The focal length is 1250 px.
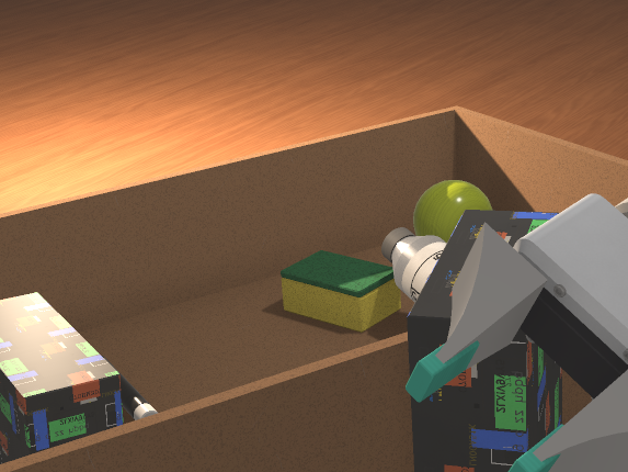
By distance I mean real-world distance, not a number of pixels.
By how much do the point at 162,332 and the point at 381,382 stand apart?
0.357 meters

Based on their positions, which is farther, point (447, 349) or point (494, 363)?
point (494, 363)

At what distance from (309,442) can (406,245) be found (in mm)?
306

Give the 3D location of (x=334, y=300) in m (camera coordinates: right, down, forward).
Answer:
(0.017, 0.053, 1.033)

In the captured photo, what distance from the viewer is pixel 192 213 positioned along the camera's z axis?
1091mm

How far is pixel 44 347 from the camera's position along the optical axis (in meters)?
0.807

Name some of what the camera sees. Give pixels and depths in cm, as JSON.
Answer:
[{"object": "sponge", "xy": [340, 290], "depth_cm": 102.5}, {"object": "box", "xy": [31, 379], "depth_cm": 76.2}]

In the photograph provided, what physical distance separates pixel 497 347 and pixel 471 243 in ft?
0.695

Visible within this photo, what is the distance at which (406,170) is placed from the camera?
1.196 m

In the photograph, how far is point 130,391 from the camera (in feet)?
3.036

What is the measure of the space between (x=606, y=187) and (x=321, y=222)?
26.7 cm

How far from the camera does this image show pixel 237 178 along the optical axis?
1.104 m

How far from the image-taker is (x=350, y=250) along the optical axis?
3.900ft

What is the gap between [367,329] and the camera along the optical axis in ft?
3.386

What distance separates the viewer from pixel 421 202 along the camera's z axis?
113.9 cm

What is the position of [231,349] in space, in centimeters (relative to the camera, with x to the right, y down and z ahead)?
(-6.7, 9.2, 101.5)
